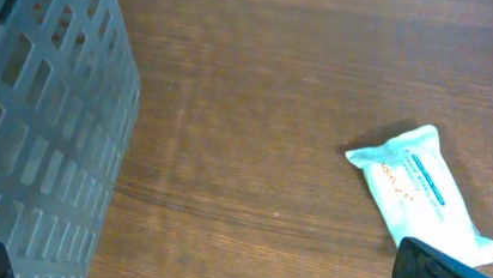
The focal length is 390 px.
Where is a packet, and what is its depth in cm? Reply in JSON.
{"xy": [413, 187], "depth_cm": 33.7}
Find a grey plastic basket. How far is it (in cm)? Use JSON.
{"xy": [4, 173], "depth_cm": 19.0}
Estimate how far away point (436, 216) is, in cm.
32.0
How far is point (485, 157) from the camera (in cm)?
37.0
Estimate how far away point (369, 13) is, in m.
0.452
